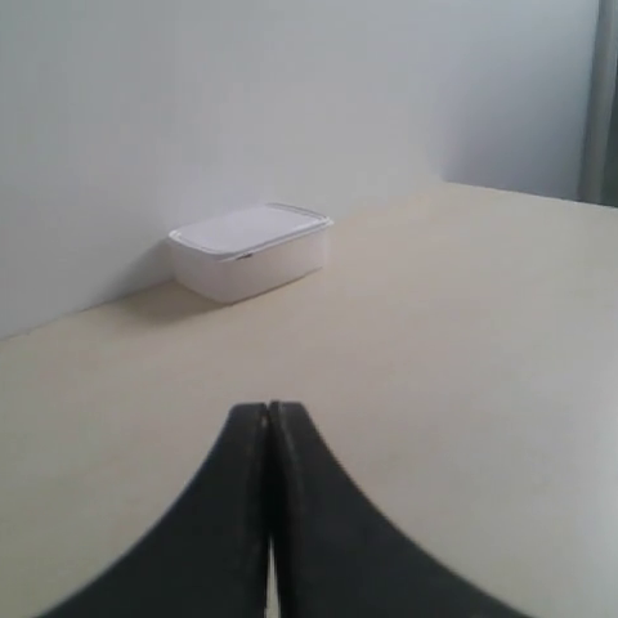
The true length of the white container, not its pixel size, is eight inches.
